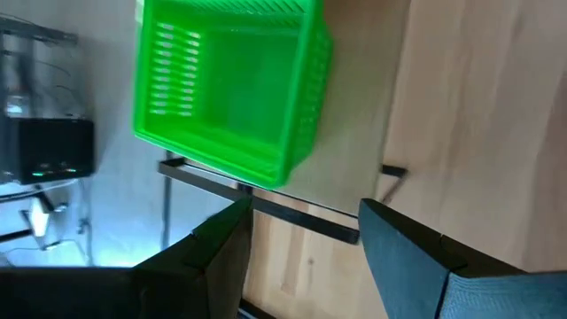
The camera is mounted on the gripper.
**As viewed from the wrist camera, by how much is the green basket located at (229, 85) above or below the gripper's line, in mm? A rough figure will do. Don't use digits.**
Up: thirty-three millimetres.

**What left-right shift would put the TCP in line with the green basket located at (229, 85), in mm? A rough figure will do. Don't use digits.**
Left: fifty-nine millimetres.

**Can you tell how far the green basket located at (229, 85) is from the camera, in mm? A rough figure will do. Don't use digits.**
Two hundred fifty millimetres.

